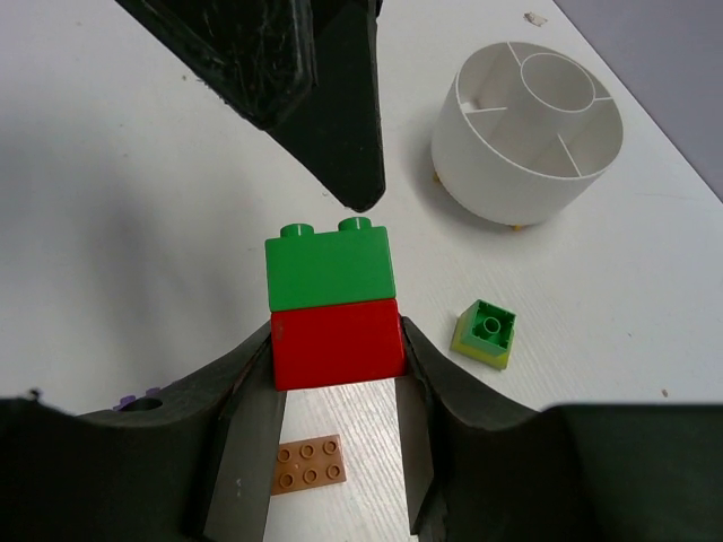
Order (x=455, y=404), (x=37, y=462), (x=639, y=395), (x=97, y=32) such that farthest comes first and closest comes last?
(x=97, y=32) → (x=639, y=395) → (x=455, y=404) → (x=37, y=462)

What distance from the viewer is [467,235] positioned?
0.412 meters

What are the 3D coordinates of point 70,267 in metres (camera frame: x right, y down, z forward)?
(-0.225, -0.008, 0.339)

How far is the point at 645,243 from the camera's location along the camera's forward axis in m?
0.446

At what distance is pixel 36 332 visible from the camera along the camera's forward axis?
1.037 ft

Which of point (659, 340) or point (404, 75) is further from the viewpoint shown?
point (404, 75)

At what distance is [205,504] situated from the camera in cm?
6.7

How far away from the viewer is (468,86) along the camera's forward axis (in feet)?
1.310

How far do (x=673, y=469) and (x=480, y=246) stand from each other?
1.282 ft

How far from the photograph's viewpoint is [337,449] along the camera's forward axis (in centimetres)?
31.1

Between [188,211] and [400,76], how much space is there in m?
0.272

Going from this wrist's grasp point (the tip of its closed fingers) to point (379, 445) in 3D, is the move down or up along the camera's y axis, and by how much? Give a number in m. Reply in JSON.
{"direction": "down", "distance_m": 0.107}

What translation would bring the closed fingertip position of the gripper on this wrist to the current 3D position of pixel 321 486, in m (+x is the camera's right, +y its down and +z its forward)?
(-0.021, 0.126, 0.152)

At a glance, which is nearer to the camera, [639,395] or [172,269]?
[172,269]

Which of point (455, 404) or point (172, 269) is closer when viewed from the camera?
point (455, 404)

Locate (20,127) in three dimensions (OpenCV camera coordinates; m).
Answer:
(-0.296, -0.131, 0.379)

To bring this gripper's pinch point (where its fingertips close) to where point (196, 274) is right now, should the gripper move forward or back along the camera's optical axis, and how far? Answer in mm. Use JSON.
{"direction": "forward", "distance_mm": 204}

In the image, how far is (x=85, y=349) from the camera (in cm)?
31.7

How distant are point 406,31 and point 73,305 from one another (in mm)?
448

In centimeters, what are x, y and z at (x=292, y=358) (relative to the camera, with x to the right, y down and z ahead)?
(-1.7, 1.9, 10.6)

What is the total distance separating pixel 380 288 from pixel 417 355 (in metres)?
0.019

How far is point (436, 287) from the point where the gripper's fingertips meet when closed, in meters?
0.247

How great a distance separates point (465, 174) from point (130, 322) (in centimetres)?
28.9

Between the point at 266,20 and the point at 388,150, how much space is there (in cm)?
37.3

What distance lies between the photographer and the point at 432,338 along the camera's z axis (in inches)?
14.41

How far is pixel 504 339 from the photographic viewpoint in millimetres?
334

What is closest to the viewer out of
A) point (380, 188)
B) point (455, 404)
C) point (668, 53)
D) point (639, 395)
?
point (455, 404)
